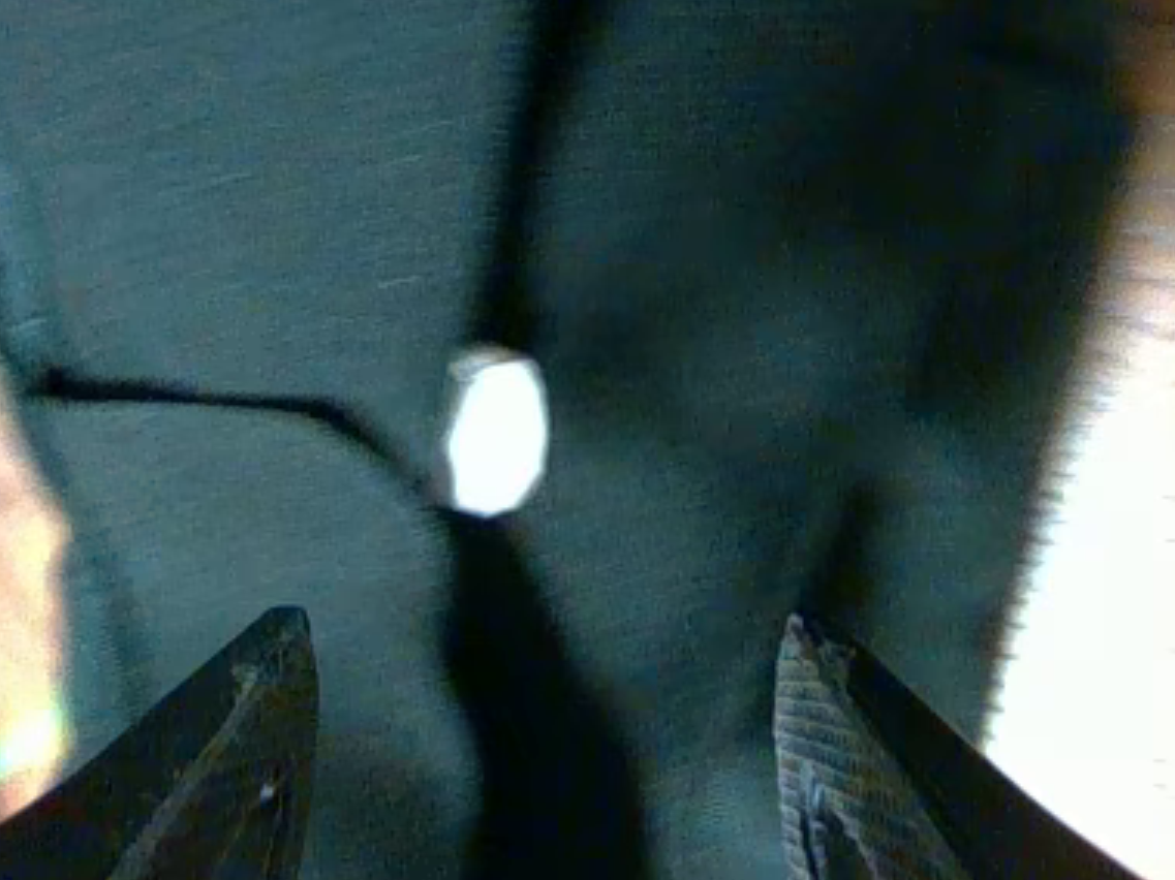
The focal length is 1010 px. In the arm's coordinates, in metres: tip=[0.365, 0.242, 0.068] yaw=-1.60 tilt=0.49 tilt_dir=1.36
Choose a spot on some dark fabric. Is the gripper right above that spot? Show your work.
Dark fabric: at (891, 283)
Going straight down, the gripper lands at: (752, 432)
Offset right in the image ≈ 0.016 m
Offset up in the image ≈ 0.023 m
Image right, in the arm's axes = (cos(yaw), sin(yaw)) = (cos(-1.60), sin(-1.60)) = (-0.029, -1.000)
Image up, in the arm's axes = (-sin(yaw), cos(yaw)) = (1.000, -0.029)
Move = offset right · image right + offset up · image up = 0.016 · (-0.029, -1.000) + 0.023 · (1.000, -0.029) = (0.023, -0.017) m
New position = tip + move = (0.365, 0.242) + (0.023, -0.017) = (0.388, 0.225) m
Length of the move = √(0.023² + (-0.017)²) = 0.029 m
Lined up (within 0.02 m)? 0.029 ≥ 0.02, so no
